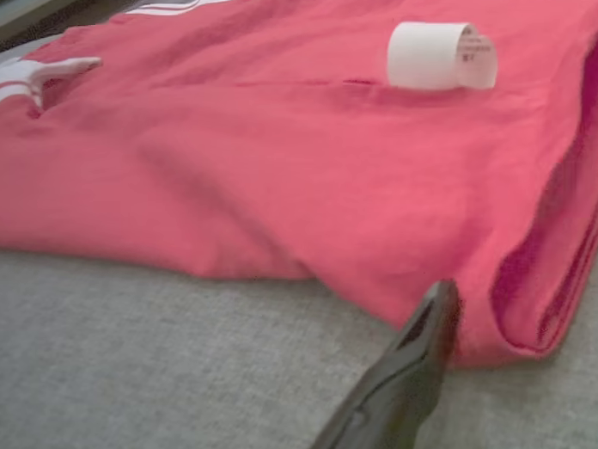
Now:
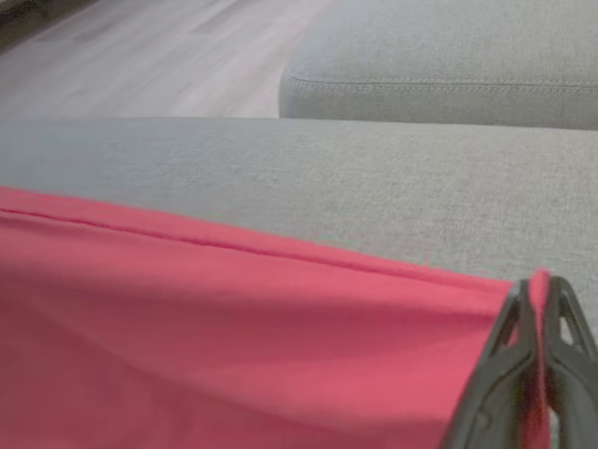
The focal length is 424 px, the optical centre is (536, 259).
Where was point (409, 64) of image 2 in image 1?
out of view
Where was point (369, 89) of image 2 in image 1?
out of view
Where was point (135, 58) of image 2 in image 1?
hidden
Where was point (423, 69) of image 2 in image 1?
out of view
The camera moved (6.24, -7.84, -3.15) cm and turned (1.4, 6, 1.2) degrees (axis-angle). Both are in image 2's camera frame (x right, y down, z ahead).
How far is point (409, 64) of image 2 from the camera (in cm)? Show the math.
Match in image 1: out of view, so can't triangulate
Estimated depth ≈ 43.3 cm
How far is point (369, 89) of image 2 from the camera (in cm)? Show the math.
Match in image 1: out of view, so can't triangulate
Estimated depth ≈ 43.4 cm
